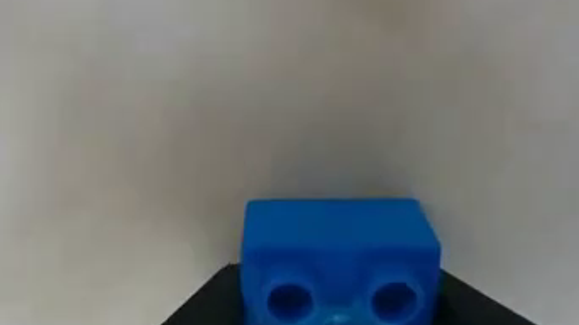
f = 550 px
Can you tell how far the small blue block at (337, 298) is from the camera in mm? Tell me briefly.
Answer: I'd say 87 millimetres.
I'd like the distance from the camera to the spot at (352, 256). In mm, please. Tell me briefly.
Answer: About 86 millimetres.
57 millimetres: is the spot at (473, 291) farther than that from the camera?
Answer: yes
